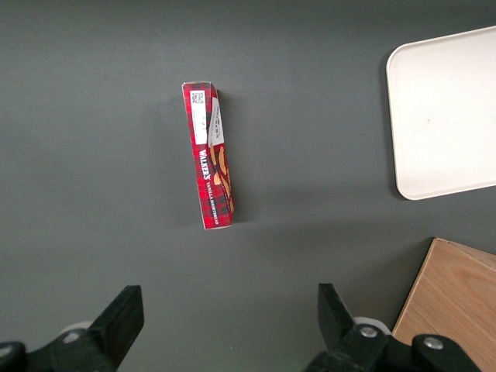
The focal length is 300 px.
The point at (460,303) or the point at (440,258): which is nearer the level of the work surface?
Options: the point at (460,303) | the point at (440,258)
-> the point at (440,258)
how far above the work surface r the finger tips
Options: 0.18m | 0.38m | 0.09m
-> 0.38m
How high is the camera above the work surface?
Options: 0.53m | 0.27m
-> 0.53m
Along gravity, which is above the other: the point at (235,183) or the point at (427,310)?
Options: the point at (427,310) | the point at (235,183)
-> the point at (427,310)
